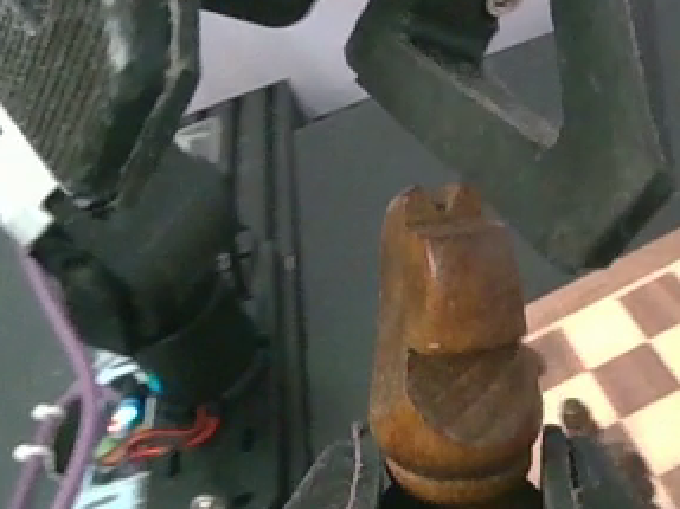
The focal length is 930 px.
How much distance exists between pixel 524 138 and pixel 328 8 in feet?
2.083

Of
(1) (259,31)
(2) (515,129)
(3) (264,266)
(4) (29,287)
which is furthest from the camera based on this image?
(1) (259,31)

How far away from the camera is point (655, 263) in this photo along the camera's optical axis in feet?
1.428

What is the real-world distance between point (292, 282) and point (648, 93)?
477 mm

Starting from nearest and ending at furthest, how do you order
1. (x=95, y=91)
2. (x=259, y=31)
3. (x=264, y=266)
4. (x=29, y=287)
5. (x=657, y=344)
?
(x=95, y=91), (x=657, y=344), (x=264, y=266), (x=29, y=287), (x=259, y=31)

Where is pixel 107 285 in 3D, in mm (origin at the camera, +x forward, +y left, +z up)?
(423, 101, -13)

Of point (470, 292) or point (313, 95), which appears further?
point (313, 95)

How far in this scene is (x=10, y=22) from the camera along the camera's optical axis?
0.308 ft

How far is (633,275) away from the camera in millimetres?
435

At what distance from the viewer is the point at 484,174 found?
0.121 metres

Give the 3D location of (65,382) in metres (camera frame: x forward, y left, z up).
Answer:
(0.582, 0.163, -0.075)

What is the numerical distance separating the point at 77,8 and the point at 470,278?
0.044 meters

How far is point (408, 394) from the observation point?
0.089 metres

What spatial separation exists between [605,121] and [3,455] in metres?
0.519

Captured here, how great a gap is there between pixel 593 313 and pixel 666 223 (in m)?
0.090

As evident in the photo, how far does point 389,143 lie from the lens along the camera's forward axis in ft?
2.115

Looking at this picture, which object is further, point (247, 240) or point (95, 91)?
point (247, 240)

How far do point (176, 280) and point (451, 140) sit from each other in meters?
0.320

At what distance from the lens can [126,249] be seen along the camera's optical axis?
16.57 inches

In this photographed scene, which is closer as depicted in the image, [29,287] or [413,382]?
[413,382]

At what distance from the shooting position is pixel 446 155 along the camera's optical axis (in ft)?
0.425

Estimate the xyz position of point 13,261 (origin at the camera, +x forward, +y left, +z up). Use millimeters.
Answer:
(712, 239, -3)

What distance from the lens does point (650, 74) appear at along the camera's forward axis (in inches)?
3.90
